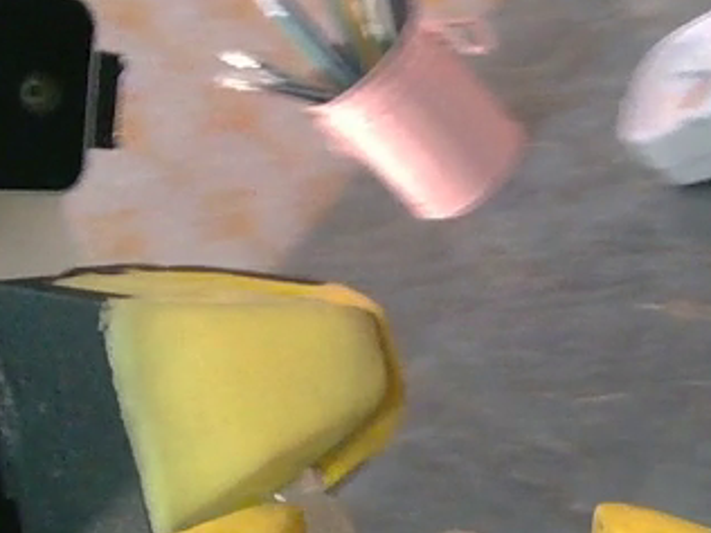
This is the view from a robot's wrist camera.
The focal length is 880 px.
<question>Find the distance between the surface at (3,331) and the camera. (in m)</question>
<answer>0.148 m</answer>
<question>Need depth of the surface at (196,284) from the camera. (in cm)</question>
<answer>15.4 cm</answer>
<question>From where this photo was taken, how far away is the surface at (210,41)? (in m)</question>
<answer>0.738 m</answer>
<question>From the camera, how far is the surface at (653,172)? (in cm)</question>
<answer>46.7 cm</answer>
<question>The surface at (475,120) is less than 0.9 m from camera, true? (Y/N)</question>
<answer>Y</answer>
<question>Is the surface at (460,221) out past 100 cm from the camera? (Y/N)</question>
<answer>N</answer>
